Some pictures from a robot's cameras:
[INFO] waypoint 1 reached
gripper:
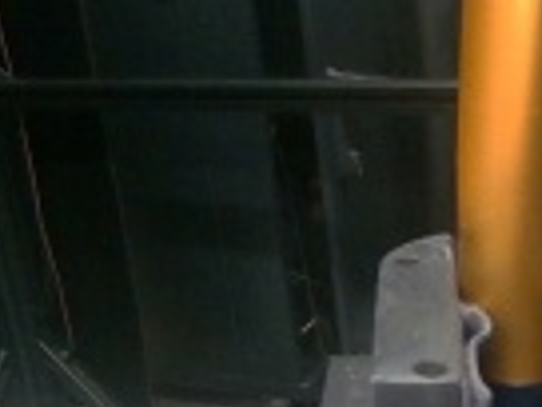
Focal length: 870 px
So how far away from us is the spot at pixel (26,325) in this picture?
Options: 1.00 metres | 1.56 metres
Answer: 1.56 metres
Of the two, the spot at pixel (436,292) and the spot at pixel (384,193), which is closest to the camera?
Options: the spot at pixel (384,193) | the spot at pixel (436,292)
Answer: the spot at pixel (436,292)
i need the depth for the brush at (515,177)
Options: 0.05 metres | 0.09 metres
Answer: 0.09 metres
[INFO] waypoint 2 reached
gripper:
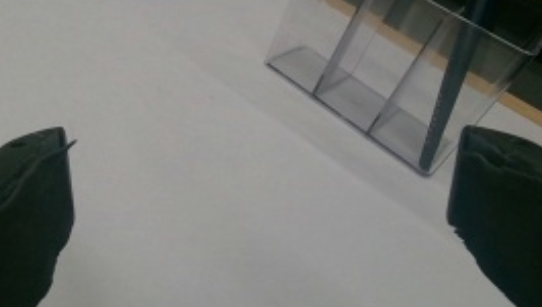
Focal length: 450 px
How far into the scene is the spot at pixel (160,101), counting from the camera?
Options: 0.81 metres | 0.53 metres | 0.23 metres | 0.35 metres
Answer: 0.23 metres
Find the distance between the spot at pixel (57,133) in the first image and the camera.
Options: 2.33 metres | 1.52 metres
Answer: 1.52 metres
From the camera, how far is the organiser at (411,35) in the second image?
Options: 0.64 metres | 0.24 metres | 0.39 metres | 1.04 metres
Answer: 0.24 metres
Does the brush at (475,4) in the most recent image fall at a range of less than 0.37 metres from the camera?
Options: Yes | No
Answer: Yes
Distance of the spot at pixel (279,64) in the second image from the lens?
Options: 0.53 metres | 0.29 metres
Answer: 0.29 metres
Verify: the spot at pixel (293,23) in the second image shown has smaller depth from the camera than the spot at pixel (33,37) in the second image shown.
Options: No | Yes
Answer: No
